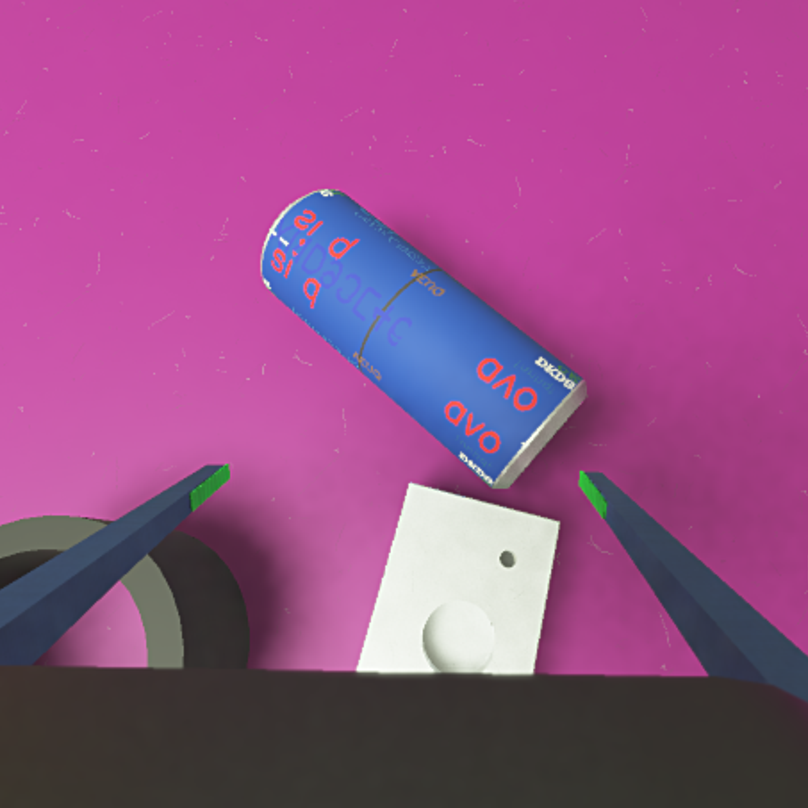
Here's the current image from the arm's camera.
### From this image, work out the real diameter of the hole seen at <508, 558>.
0.6 centimetres.

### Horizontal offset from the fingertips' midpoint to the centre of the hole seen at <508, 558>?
4.3 centimetres.

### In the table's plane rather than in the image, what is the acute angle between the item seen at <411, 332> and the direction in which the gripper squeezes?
41°.

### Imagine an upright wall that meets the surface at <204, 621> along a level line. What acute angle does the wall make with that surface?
0°.

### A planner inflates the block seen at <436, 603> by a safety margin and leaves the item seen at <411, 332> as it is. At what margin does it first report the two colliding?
0.5 centimetres.

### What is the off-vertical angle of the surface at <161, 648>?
90°.

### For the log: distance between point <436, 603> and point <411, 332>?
9.5 centimetres.

